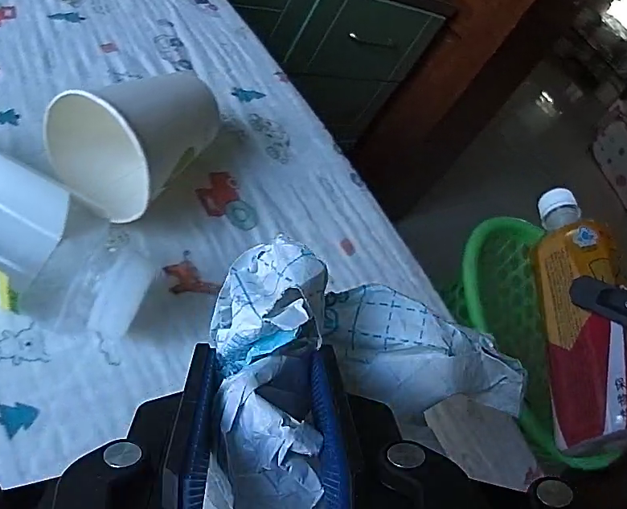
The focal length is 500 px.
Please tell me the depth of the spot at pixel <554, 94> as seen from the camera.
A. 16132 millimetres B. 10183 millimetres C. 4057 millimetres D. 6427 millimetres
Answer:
C
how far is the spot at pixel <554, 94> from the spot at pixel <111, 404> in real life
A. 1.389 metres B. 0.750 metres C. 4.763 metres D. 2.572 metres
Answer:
C
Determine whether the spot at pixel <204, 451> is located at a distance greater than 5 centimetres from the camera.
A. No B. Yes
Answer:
B
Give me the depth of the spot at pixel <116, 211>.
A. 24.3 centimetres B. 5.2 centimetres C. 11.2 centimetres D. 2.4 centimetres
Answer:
A
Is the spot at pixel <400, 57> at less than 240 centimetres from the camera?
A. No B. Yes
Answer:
B
